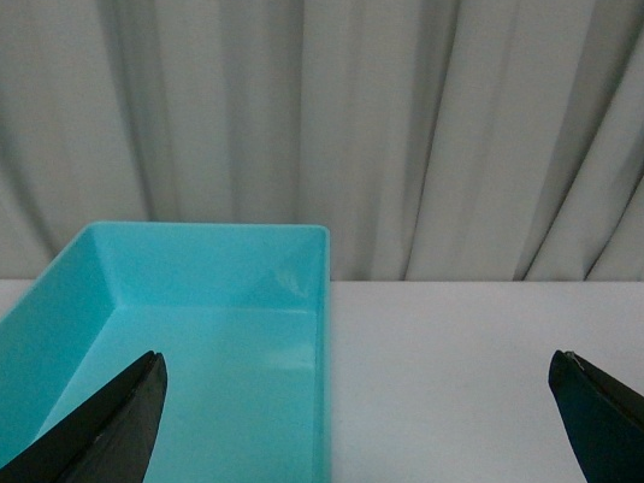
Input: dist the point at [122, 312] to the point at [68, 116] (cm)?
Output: Close to 20.3 centimetres.
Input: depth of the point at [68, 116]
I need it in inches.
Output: Roughly 17.3 inches.
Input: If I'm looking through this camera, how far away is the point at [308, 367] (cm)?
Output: About 44.3 centimetres.
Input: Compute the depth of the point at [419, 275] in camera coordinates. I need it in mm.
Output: I'd estimate 575 millimetres.
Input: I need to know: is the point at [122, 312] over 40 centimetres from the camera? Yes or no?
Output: Yes
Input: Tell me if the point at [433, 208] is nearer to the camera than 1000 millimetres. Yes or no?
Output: Yes
